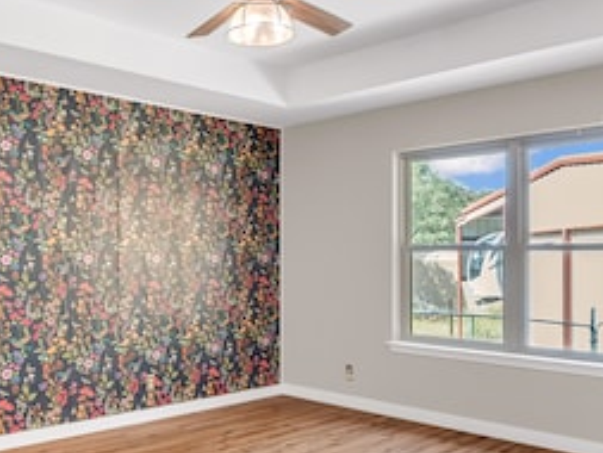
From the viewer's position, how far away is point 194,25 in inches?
169

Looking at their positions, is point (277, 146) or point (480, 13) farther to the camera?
point (277, 146)

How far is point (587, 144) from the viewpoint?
15.4 feet

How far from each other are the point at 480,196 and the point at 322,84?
1373 mm

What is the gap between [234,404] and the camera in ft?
18.6

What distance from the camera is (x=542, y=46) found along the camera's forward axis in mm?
4117

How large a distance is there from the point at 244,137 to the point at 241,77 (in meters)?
0.88

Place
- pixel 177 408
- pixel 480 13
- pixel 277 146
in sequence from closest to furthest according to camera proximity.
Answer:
pixel 480 13 < pixel 177 408 < pixel 277 146

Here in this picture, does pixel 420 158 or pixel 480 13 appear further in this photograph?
pixel 420 158

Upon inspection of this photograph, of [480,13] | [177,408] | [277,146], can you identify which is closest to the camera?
[480,13]

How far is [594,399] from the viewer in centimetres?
445

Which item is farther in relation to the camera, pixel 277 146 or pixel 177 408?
pixel 277 146

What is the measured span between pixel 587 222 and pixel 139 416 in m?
3.29

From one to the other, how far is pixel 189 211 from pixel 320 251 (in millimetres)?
1207

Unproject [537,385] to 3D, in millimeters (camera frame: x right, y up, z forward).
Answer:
(1471, -1025, 4679)

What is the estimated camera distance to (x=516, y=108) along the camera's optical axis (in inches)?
191

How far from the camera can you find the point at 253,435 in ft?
15.5

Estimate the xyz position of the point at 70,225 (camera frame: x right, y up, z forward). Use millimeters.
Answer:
(-1573, 4, 4560)

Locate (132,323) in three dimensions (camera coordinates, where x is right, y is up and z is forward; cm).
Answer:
(-125, -71, 494)

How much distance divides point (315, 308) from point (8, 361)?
8.66 feet

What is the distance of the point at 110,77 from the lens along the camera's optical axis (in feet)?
14.5

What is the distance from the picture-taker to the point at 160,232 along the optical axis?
5.18 m

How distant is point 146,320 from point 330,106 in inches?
83.1
